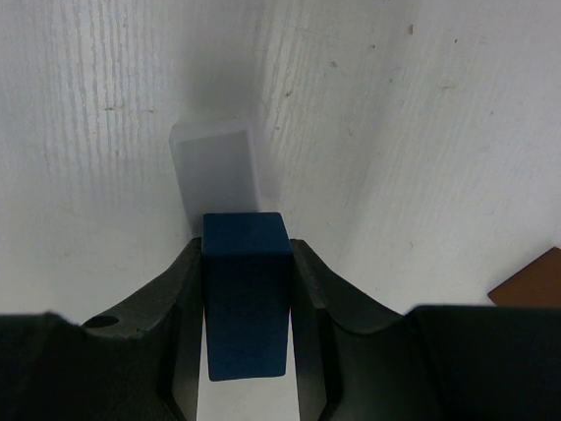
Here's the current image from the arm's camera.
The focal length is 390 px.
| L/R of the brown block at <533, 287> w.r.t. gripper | Right |
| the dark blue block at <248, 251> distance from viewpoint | 5.0 inches |
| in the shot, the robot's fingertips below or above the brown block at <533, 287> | Above |
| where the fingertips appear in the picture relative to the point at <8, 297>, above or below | Above |
